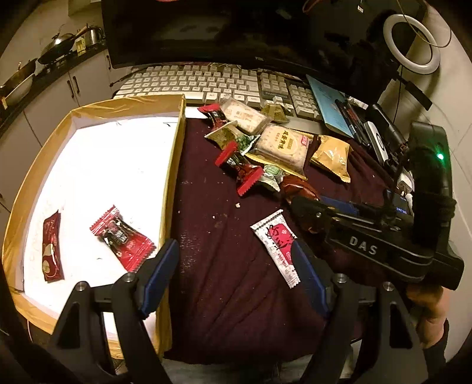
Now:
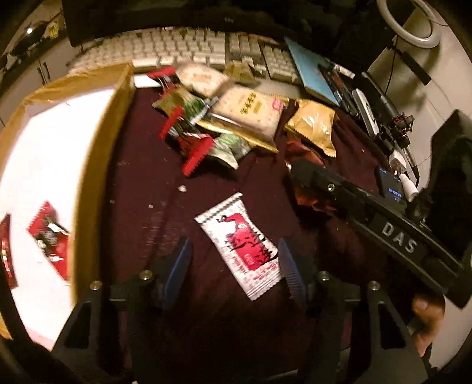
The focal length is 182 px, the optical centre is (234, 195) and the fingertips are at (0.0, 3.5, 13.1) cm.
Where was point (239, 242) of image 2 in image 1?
[282, 244]
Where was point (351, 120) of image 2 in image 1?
[364, 150]
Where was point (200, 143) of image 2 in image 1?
[253, 171]
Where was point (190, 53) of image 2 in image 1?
[230, 90]
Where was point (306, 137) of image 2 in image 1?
[327, 167]
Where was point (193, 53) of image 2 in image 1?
[232, 91]
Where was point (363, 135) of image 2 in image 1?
[374, 162]
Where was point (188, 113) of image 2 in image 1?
[238, 146]
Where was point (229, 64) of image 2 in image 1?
[265, 104]
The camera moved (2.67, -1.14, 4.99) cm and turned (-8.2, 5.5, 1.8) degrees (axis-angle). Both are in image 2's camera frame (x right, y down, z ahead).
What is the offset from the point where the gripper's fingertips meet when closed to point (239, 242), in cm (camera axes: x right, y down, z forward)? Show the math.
Match in image 1: (282, 244)
Lens distortion: small
Corrected for the turn = (282, 244) rotated by (8.2, -5.5, -1.8) degrees = (264, 215)
Shift in y = 215 − 242 = -27 px
Pixels from centre = 215 − 195 = 20 px
Depth = (focal length × move down − pixels from centre × move ahead) ÷ shift = (182 × (-1.14) − 20 × 4.99) ÷ (-27) = (-207.48 − 99.8) ÷ (-27) = -307.28 ÷ (-27) = 11.4 cm
Right of the camera ≈ 0.3 cm
Down from the camera ≈ 3.1 cm
Offset = (right, down, depth) − fingertips = (0.3, 3.1, 11.4) − (0.0, 3.5, 13.1) = (0.3, -0.4, -1.7) cm
Between the fingers? yes
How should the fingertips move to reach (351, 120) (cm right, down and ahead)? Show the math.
Match in image 1: (364, 150)
Lens distortion: too large to triangulate
Depth by eye ≈ 23.0 cm
Right of the camera ≈ 18.9 cm
Down from the camera ≈ -11.9 cm
Offset = (right, down, depth) − fingertips = (18.9, -11.9, 23.0) − (0.0, 3.5, 13.1) = (18.9, -15.4, 9.9) cm
Between the fingers? no
